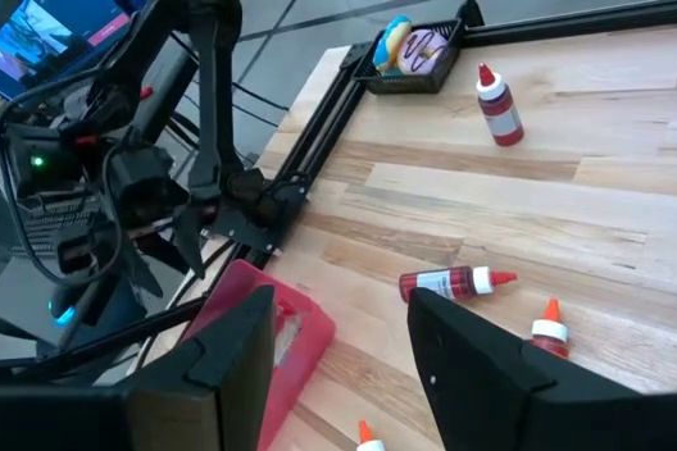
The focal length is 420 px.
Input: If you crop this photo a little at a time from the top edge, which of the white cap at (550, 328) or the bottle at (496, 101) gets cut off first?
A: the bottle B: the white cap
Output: A
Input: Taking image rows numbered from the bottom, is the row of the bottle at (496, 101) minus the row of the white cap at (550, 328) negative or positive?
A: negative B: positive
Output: B
